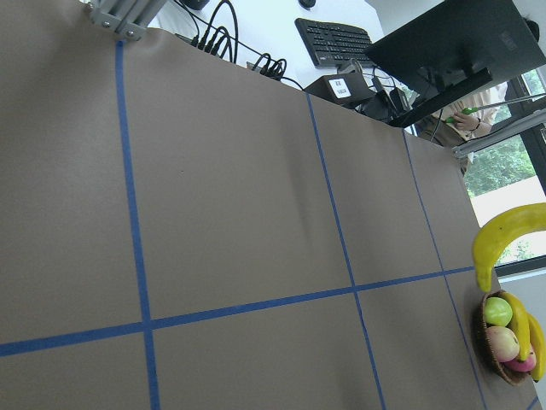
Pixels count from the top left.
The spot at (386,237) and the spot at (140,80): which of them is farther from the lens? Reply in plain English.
When the spot at (386,237) and the spot at (140,80) are compared by camera distance, the farther is the spot at (386,237).
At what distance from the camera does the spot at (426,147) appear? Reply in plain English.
The depth at the spot at (426,147) is 119 cm.
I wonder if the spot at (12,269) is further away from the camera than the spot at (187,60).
No.
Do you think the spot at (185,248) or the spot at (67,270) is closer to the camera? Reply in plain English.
Looking at the spot at (185,248) and the spot at (67,270), the camera sits closer to the spot at (67,270).
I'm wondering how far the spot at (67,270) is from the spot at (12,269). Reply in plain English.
Straight-line distance, the spot at (12,269) to the spot at (67,270): 5 cm.
